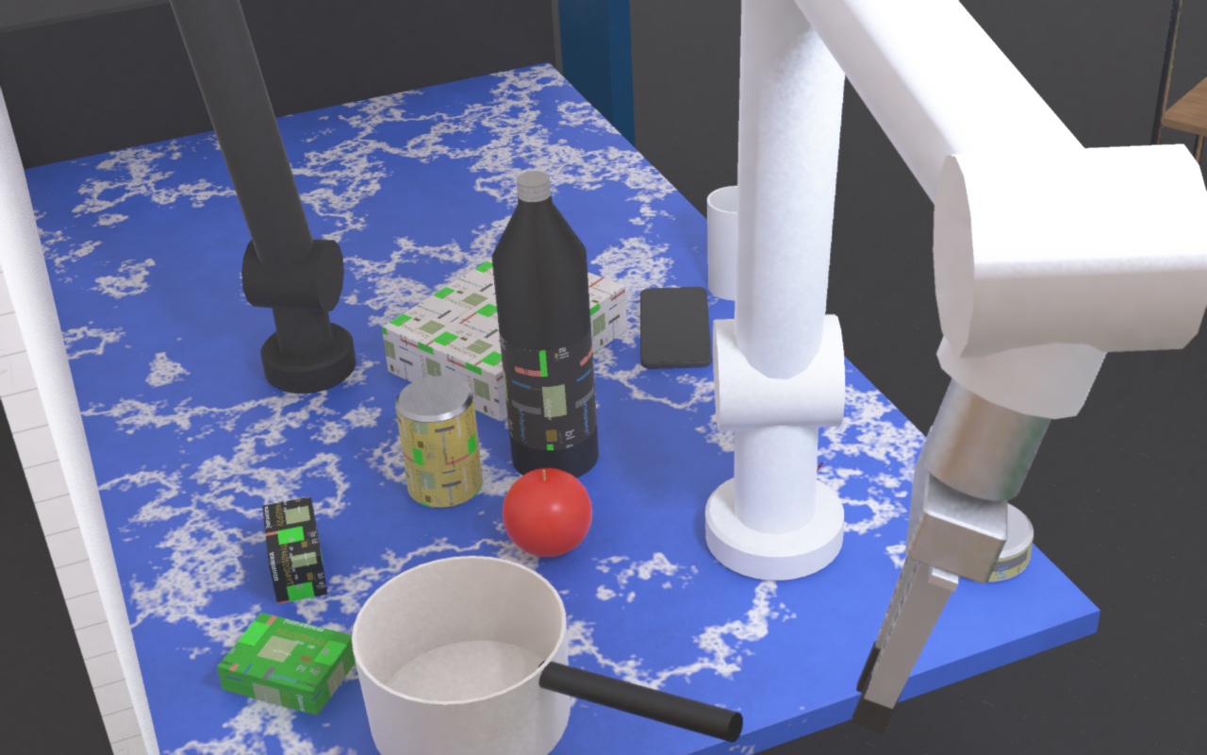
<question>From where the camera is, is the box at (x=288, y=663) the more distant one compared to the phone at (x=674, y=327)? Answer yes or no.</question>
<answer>No</answer>
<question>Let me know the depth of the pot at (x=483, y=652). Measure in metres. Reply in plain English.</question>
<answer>Measured from the camera, the pot at (x=483, y=652) is 1.36 meters away.</answer>
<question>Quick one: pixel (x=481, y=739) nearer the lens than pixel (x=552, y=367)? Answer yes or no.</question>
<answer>Yes</answer>
